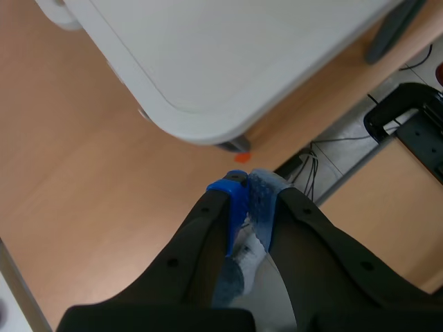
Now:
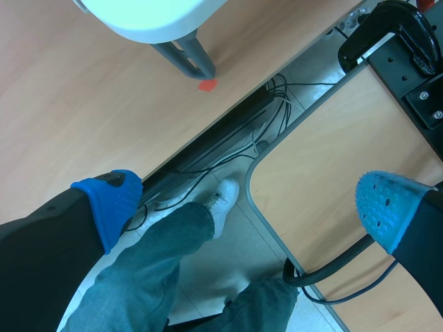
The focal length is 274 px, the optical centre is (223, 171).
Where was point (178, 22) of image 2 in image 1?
[229, 131]
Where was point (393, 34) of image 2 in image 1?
[417, 110]
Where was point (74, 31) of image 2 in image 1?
[124, 112]
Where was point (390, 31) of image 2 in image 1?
[414, 107]
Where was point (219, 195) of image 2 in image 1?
[248, 248]
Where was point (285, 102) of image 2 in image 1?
[311, 157]
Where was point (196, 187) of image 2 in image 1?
hidden
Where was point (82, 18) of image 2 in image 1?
[132, 101]
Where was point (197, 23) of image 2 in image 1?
[245, 129]
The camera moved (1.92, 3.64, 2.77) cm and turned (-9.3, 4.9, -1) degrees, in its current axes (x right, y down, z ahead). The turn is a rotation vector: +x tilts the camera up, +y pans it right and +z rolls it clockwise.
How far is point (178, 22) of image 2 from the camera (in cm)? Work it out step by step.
In image 1: (229, 131)
Lens distortion: small
With the camera's turn undone = (229, 131) rotated by (9.3, -4.9, 1) degrees = (206, 84)
Disparity in y = 84 - 22 = 62 px
Pixels from centre = 84 - 171 = -87 px
Depth = (focal length × move down - pixels from centre × move ahead) / disparity = (274 × 3.64 - (-87) × 2.77) / 62 = (997.36 - (-240.99)) / 62 = 1238.35 / 62 = 20.0 cm
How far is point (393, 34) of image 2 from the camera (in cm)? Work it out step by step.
In image 1: (417, 110)
Lens distortion: small
With the camera's turn undone = (417, 110) rotated by (9.3, -4.9, 1) degrees = (393, 69)
Disparity in y = 69 - 34 = 35 px
Pixels from centre = 69 - 171 = -102 px
Depth = (focal length × move down - pixels from centre × move ahead) / disparity = (274 × 3.64 - (-102) × 2.77) / 35 = (997.36 - (-282.54)) / 35 = 1279.9 / 35 = 36.6 cm
